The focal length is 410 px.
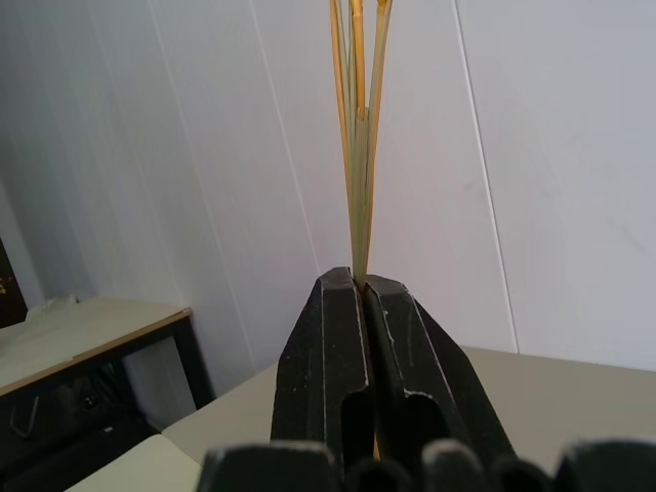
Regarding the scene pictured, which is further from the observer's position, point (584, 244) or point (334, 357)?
point (584, 244)

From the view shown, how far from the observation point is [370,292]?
0.08 metres

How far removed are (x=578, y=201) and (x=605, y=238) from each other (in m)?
0.05

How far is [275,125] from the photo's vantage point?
0.77m

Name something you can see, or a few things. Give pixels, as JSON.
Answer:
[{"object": "pale table", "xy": [554, 395]}]

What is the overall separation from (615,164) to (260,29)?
1.973 ft

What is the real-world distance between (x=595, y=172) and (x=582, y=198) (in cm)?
3.1

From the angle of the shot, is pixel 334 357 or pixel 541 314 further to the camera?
pixel 541 314

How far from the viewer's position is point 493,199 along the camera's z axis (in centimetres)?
53.2

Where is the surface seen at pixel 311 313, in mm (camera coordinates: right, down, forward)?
(-2, 12, 72)

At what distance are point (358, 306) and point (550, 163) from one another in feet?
1.62

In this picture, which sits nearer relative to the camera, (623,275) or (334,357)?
(334,357)

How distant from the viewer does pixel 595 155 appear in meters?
0.44

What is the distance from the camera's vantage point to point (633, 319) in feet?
1.51

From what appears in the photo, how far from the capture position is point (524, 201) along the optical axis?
19.97 inches

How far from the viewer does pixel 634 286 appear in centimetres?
45.1

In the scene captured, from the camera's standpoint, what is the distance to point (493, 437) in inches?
2.24

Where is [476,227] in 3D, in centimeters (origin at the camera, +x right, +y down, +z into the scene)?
(21.1, -2.6, 56.0)
